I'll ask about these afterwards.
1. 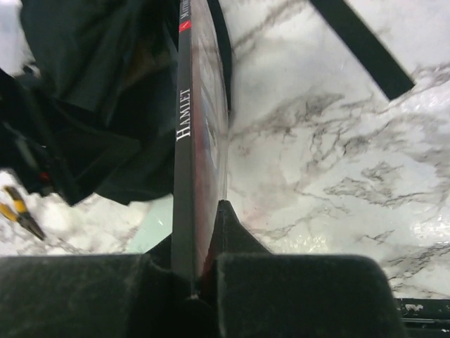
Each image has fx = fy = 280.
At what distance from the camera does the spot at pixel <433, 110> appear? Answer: Around 24.7 centimetres.
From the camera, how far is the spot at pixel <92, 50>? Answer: 36.3 centimetres or so.
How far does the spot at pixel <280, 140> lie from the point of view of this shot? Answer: It's about 31.4 centimetres away.
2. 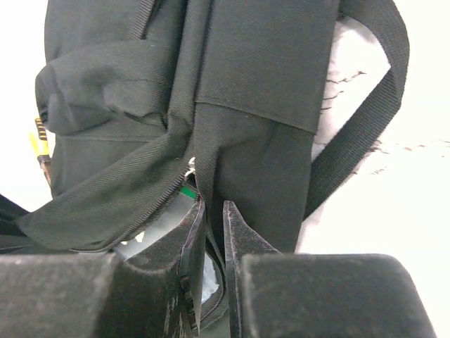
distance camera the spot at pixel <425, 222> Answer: I'd say 16.0 centimetres.
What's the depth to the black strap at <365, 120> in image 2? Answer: That's 17.7 centimetres.
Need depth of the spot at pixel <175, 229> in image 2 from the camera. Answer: Estimated at 10.3 centimetres.
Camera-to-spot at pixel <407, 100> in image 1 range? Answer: Depth: 25.6 centimetres.
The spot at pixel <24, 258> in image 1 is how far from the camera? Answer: It's 3.4 centimetres away.
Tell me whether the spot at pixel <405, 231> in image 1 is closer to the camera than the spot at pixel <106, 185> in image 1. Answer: yep
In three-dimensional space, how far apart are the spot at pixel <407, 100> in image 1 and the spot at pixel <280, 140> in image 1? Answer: The distance is about 12.7 centimetres.
